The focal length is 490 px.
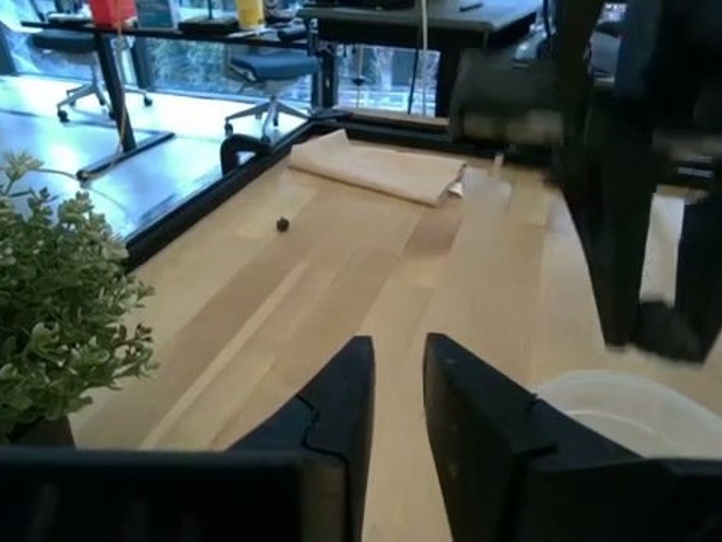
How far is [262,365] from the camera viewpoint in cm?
38.5

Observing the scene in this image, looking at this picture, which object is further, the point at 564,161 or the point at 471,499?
the point at 564,161

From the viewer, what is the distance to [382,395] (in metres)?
0.36

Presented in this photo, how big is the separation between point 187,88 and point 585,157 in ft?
14.09

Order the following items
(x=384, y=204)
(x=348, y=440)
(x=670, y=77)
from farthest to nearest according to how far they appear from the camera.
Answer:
(x=384, y=204) > (x=670, y=77) > (x=348, y=440)

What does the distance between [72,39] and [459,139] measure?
3.98m

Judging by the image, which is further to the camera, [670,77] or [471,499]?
[670,77]

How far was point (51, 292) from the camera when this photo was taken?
0.21 meters

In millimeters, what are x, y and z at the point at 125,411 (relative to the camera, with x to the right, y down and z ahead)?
(-169, 101, 341)

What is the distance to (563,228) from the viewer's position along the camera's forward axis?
594mm

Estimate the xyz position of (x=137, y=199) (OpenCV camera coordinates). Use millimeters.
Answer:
(-1298, -414, 2778)

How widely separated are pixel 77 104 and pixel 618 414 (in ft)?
15.21

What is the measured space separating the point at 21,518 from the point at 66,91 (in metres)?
5.15

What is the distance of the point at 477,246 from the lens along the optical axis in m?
0.55

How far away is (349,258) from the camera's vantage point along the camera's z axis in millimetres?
523

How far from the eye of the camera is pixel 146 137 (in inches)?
139.36

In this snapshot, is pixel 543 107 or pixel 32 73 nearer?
pixel 543 107

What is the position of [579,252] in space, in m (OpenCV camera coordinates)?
(0.242, -0.021, 0.547)

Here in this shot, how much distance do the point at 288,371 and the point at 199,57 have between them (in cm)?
400.2

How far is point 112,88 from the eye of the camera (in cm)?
322.9

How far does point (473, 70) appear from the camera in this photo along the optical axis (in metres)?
0.20

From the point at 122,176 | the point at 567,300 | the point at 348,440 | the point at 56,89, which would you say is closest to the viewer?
the point at 348,440

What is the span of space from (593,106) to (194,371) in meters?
0.32
